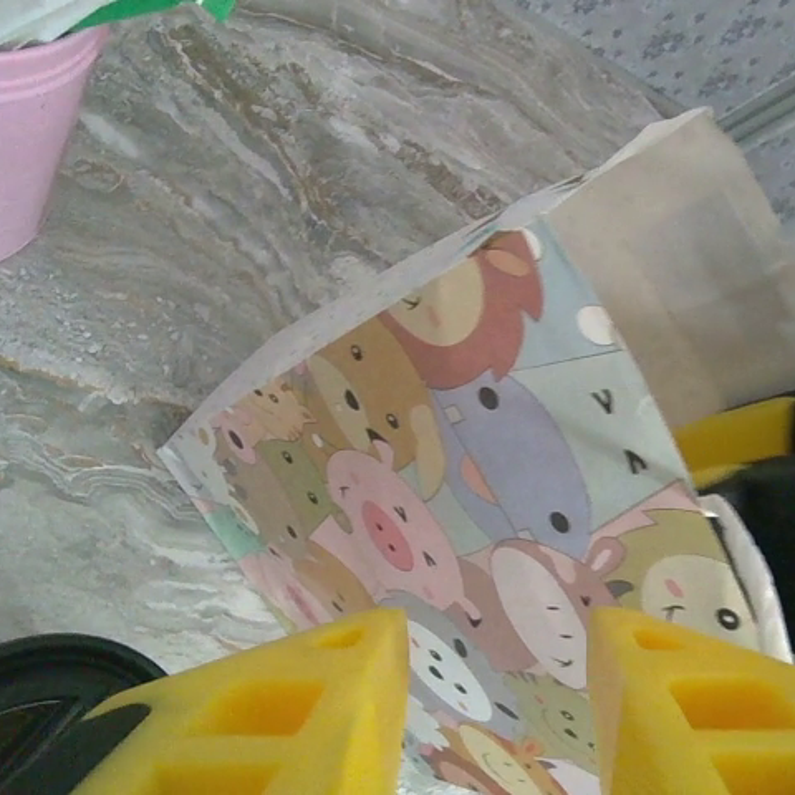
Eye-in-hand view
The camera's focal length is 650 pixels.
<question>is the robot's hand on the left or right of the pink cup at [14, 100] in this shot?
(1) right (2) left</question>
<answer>1</answer>
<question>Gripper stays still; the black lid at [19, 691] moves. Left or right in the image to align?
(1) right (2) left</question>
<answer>1</answer>
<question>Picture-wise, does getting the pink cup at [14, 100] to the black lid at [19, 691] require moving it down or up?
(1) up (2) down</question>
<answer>2</answer>
